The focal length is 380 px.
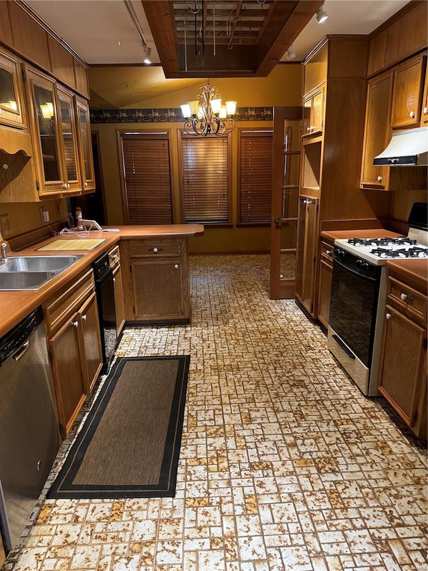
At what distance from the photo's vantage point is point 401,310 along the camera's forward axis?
7.14ft

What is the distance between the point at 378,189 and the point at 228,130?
12.3ft

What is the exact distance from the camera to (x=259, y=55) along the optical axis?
2.96 m

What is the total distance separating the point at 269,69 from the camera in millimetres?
3031

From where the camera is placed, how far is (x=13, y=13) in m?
2.23

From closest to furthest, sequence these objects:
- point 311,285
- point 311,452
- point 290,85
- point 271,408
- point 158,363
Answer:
1. point 311,452
2. point 271,408
3. point 158,363
4. point 311,285
5. point 290,85

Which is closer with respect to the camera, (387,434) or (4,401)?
(4,401)

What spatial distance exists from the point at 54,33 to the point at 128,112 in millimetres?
3457

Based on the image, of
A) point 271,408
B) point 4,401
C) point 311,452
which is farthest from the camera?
point 271,408

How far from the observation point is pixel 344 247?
2814 mm

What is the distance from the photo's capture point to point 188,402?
2.55 meters

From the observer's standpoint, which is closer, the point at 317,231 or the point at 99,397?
the point at 99,397

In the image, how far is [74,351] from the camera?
2230 millimetres

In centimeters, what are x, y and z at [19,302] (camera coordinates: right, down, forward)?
(-84, 8, 165)

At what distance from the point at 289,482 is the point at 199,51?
10.2 ft

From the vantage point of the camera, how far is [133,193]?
6.54 meters

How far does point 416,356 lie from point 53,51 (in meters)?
3.21

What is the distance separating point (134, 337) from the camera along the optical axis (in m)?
3.62

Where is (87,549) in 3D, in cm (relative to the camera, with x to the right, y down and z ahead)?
(-52, 108, 155)

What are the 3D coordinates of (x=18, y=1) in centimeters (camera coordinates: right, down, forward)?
(-118, -171, 229)

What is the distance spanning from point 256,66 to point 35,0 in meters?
1.61

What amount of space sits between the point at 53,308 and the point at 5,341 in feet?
1.66

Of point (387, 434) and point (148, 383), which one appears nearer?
point (387, 434)
